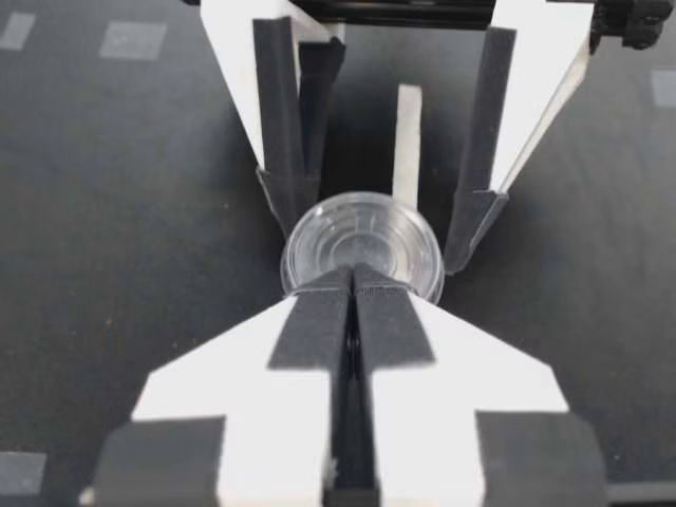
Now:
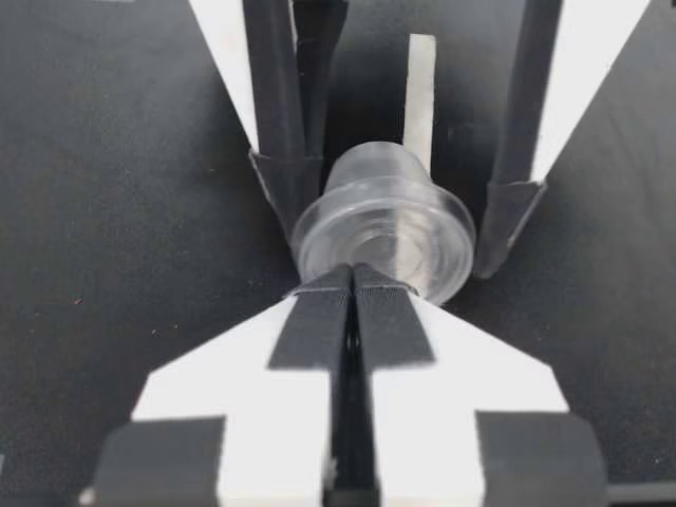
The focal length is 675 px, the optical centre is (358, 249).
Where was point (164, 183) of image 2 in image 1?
[183, 217]
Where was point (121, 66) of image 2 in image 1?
[145, 115]
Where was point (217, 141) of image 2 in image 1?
[229, 180]
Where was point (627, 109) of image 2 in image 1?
[591, 151]
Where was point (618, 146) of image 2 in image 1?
[583, 183]
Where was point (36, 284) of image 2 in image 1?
[71, 305]
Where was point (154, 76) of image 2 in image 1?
[174, 124]
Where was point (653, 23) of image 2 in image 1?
[614, 75]
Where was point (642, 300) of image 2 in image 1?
[604, 318]
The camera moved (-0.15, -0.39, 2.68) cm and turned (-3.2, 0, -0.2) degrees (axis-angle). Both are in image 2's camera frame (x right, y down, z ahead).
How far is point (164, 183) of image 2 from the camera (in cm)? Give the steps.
Same point in image 1: (183, 217)
Lens distortion: small
Without the rotation = (183, 217) rotated by (3.2, 0, 0.2) degrees = (182, 178)
Disparity in x = 182 - 164 = 18 px
Pixels from centre = 182 - 358 = -176 px
Depth = (focal length * move right - pixels from centre * move ahead) / disparity = (675 * (-0.15) - (-176) * 2.68) / 18 = (-101.25 - (-471.68)) / 18 = 370.43 / 18 = 20.6 cm
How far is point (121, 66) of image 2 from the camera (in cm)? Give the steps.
Same point in image 1: (145, 115)
Lens distortion: small
Without the rotation = (145, 115) rotated by (3.2, 0, 0.2) degrees = (143, 75)
Disparity in x = 143 - 121 = 22 px
Pixels from centre = 143 - 358 = -215 px
Depth = (focal length * move right - pixels from centre * move ahead) / disparity = (675 * (-0.15) - (-215) * 2.68) / 22 = (-101.25 - (-576.2)) / 22 = 474.95 / 22 = 21.6 cm
